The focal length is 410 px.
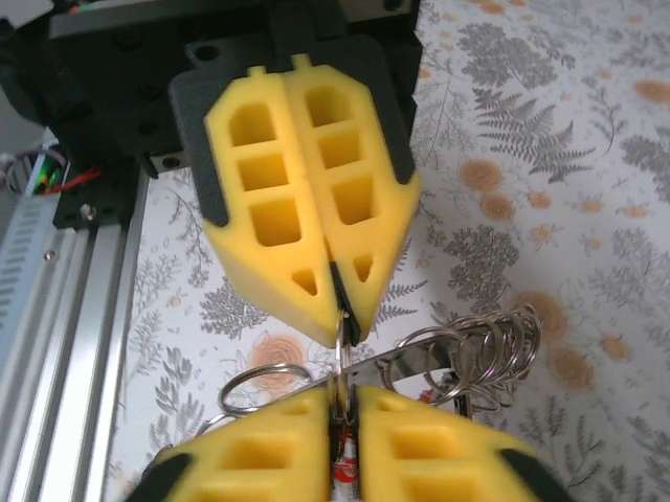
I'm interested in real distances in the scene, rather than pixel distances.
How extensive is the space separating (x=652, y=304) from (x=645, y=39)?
388 millimetres

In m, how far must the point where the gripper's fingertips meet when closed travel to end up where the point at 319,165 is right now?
0.055

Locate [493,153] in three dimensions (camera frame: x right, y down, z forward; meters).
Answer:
(0.154, -0.096, 0.402)

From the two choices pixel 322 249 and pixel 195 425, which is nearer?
pixel 322 249

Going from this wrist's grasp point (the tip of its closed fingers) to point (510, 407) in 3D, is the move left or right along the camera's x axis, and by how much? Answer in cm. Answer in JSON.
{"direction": "right", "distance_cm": 11.2}

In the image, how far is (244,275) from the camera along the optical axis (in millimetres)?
93

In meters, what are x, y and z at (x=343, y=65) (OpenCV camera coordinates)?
(0.001, -0.045, 0.099)

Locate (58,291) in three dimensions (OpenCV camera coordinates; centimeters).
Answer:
(-23.7, 3.4, 34.2)

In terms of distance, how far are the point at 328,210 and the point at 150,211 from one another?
0.345 metres

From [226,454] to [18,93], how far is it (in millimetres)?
382

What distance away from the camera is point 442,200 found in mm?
372

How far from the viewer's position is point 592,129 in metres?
0.412

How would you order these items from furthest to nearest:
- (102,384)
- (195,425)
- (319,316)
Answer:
(102,384) > (195,425) > (319,316)

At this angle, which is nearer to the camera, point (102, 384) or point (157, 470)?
point (157, 470)

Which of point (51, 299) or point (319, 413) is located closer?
point (319, 413)

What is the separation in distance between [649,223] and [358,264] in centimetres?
36.1

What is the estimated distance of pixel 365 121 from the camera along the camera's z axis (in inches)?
3.81

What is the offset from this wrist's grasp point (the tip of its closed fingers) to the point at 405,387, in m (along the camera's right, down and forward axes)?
(0.044, 0.057, 0.182)

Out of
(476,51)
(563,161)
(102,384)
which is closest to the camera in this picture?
(102,384)

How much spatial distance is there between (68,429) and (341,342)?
0.284 meters

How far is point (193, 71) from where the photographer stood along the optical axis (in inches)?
3.82

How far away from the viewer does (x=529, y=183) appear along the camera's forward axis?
37.6 centimetres

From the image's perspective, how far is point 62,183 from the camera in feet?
1.382

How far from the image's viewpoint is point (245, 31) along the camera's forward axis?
0.354ft

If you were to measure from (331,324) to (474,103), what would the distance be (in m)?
0.430

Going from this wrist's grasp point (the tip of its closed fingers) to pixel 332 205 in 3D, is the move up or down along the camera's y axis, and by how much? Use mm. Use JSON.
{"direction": "up", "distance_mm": 46}

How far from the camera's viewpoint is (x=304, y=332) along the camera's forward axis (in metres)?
0.101
